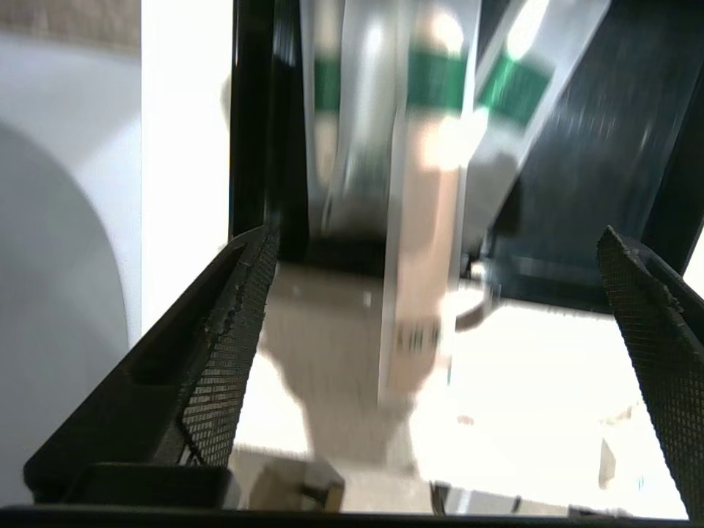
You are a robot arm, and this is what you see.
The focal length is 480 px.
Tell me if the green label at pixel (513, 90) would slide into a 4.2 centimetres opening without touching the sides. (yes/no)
Yes

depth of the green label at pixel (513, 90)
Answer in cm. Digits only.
21.1

